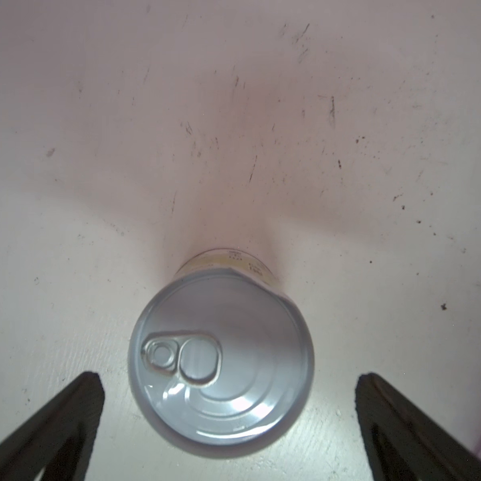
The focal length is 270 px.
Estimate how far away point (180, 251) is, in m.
0.168
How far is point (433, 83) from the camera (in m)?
0.160
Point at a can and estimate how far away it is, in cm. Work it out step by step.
Pixel: (222, 353)
Opposite edges: (165, 286), (276, 438)
Span in the image = sqrt((276 - 165)^2 + (438 - 286)^2) = 188 px
Actual span ≈ 7.6 cm
Depth = focal length * actual span / span in the image = 270 * 7.6 / 188 = 10.9 cm
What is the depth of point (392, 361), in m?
0.171
